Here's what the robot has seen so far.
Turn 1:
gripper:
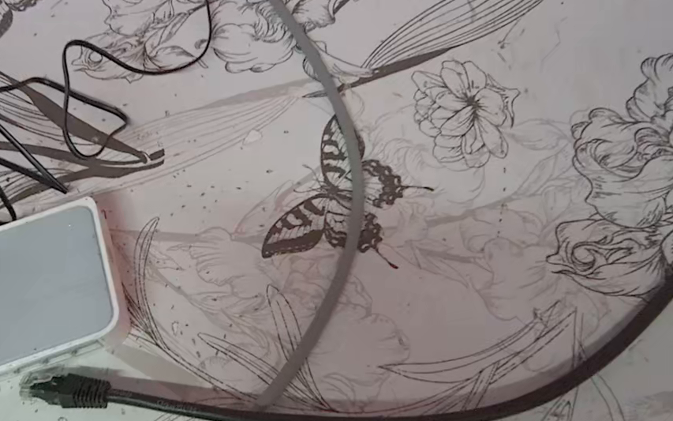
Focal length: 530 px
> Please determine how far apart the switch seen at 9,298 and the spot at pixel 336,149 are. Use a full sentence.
The actual distance between the switch seen at 9,298 and the spot at pixel 336,149 is close to 184 millimetres.
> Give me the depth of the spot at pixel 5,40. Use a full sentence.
Along the camera's viewing axis, the spot at pixel 5,40 is 313 millimetres out.
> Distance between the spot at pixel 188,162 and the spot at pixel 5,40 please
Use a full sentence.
The spot at pixel 188,162 and the spot at pixel 5,40 are 152 millimetres apart.
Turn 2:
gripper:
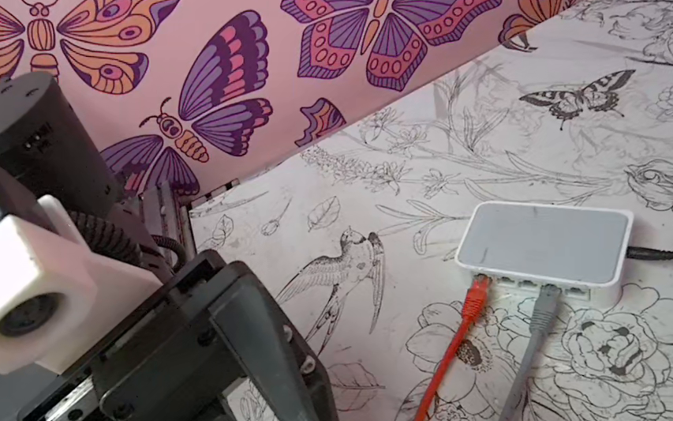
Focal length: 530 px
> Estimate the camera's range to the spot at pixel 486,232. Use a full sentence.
The spot at pixel 486,232 appears at a camera distance of 461 millimetres.
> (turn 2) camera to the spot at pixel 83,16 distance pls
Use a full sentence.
The spot at pixel 83,16 is at a depth of 565 millimetres.
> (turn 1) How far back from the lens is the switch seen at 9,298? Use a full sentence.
Relative to the camera, the switch seen at 9,298 sits at a depth of 225 millimetres.
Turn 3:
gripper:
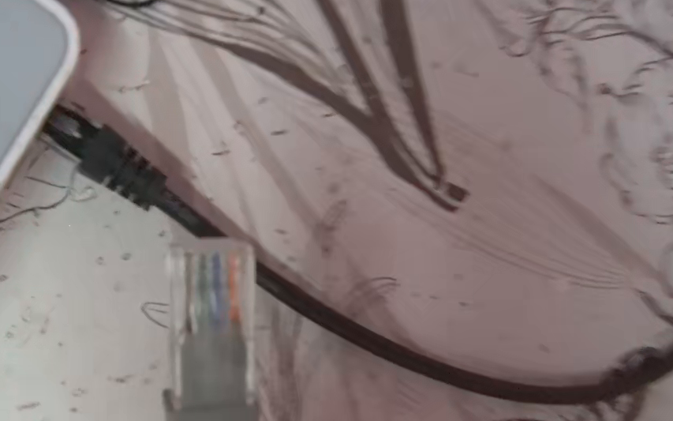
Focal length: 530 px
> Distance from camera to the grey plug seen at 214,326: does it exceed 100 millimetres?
No
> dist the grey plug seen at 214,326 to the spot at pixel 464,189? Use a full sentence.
Measured point to point, the grey plug seen at 214,326 and the spot at pixel 464,189 are 144 millimetres apart.
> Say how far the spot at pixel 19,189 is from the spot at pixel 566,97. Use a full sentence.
In the real scene, the spot at pixel 19,189 and the spot at pixel 566,97 are separated by 194 millimetres, point to point.
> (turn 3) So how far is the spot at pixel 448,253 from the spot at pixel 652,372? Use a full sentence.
The 3D distance between the spot at pixel 448,253 and the spot at pixel 652,372 comes to 103 millimetres.
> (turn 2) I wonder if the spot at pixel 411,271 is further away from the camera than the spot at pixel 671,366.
Yes
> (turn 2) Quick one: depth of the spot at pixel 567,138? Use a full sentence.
The spot at pixel 567,138 lies at roughly 542 millimetres from the camera.
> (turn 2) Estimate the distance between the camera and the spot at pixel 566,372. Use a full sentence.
The spot at pixel 566,372 is at a depth of 387 millimetres.
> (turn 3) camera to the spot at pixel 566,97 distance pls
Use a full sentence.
In camera coordinates, the spot at pixel 566,97 has a depth of 227 millimetres.
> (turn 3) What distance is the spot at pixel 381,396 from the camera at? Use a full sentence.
The range from the camera to the spot at pixel 381,396 is 182 millimetres.
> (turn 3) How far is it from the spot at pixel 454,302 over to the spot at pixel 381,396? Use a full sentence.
The actual distance between the spot at pixel 454,302 and the spot at pixel 381,396 is close to 40 millimetres.
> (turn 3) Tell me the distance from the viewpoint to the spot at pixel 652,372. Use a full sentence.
The spot at pixel 652,372 is at a depth of 239 millimetres.
